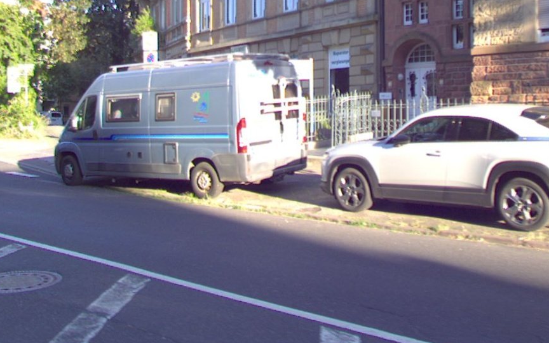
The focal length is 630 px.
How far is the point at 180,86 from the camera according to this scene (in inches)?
463

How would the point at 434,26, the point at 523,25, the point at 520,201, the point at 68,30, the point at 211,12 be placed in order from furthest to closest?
the point at 68,30
the point at 211,12
the point at 434,26
the point at 523,25
the point at 520,201

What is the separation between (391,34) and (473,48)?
13.6 feet

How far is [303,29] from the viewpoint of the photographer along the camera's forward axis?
2399cm

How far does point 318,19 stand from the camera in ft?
77.2

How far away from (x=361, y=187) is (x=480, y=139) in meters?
2.05

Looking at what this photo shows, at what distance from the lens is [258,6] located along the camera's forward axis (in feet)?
89.3

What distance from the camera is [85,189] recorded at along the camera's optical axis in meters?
13.0

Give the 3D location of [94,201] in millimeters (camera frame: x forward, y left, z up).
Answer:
(11019, 3080, -482)

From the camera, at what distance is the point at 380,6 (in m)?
21.1

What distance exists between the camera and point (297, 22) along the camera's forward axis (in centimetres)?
2485

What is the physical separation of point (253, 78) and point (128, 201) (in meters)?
3.00

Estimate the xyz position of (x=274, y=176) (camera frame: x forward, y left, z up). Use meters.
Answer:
(11.66, 0.00, -0.09)

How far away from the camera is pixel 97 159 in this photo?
13.3 meters

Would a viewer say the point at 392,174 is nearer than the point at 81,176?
Yes

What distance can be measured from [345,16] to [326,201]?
42.9 ft

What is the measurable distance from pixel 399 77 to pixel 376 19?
2124 mm

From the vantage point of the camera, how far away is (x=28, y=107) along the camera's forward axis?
104 ft

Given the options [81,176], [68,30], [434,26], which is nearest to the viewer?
[81,176]

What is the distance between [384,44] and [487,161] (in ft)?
44.6

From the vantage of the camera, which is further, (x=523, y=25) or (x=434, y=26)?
(x=434, y=26)

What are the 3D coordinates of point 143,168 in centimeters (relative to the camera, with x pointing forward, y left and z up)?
(1249, 255, 8)

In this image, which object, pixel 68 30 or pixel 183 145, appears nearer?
pixel 183 145
